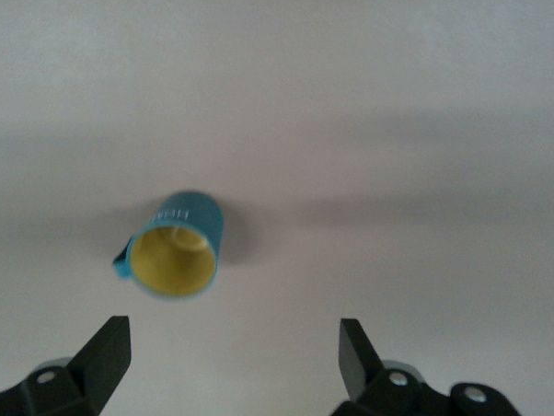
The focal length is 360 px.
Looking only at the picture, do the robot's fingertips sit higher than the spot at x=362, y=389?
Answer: yes
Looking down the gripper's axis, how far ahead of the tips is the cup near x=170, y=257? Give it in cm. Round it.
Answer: about 23 cm
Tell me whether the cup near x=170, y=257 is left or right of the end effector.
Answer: left
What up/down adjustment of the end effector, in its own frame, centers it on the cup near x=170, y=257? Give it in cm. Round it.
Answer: down: 3 cm
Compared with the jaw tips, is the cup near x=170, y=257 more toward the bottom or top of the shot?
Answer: top
